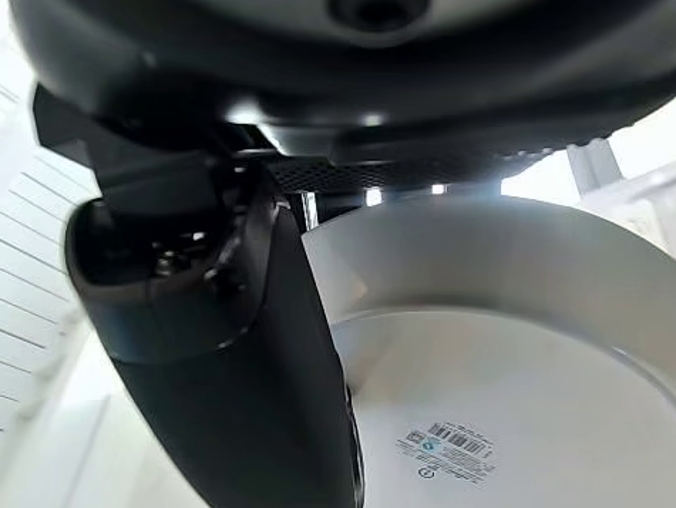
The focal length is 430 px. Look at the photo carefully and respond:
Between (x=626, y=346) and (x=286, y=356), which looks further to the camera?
(x=626, y=346)

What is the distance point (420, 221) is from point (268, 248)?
0.07 meters

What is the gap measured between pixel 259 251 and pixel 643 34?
52 millimetres

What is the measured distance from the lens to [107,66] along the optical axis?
0.05m

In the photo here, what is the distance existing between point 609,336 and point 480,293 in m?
0.04

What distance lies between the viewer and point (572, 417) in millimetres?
123

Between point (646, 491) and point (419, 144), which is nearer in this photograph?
point (419, 144)

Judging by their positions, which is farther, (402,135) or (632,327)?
(632,327)

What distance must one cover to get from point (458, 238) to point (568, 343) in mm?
41

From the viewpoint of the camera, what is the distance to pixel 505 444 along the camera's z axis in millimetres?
133

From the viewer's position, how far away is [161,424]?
63mm

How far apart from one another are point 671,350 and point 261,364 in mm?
119

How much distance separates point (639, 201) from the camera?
34.87 inches

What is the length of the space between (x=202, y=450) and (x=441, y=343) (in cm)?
7.2

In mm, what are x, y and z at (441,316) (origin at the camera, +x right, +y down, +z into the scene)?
(27, 17, 111)

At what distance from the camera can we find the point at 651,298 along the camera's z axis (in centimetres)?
11.9

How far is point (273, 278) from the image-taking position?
64 millimetres

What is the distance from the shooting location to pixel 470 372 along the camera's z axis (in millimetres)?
119

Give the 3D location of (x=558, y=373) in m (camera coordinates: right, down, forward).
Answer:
(0.062, 0.034, 0.116)

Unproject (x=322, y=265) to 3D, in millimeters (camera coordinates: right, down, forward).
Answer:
(-5, 4, 125)

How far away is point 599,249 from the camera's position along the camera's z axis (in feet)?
0.39
